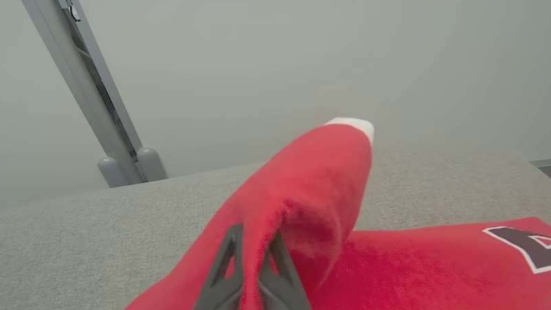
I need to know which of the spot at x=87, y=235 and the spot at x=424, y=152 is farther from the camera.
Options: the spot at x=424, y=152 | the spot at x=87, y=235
the spot at x=424, y=152
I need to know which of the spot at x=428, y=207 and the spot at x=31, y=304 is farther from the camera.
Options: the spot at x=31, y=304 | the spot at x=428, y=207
the spot at x=428, y=207
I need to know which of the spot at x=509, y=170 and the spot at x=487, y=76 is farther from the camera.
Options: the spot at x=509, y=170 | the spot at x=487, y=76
the spot at x=487, y=76
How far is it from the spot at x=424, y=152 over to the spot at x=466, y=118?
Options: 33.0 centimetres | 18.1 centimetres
33.0 centimetres
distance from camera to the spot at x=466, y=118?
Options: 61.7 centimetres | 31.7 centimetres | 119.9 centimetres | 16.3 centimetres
61.7 centimetres
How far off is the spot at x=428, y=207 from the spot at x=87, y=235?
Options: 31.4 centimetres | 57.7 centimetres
31.4 centimetres
